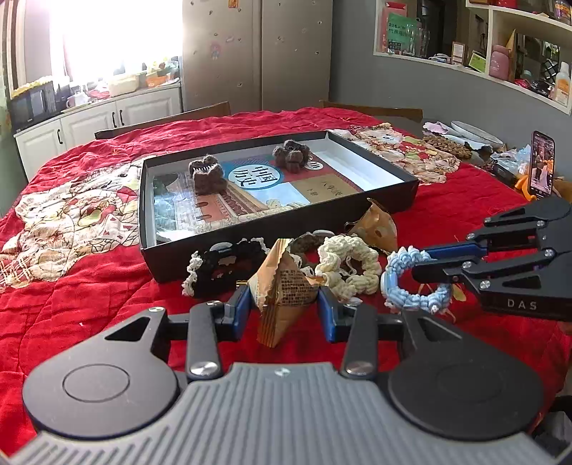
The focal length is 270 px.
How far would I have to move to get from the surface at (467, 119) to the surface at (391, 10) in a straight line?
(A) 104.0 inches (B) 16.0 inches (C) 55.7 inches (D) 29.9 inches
(D)
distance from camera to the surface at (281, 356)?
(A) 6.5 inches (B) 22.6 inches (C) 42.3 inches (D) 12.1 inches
(A)
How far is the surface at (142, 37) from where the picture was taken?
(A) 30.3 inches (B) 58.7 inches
(B)
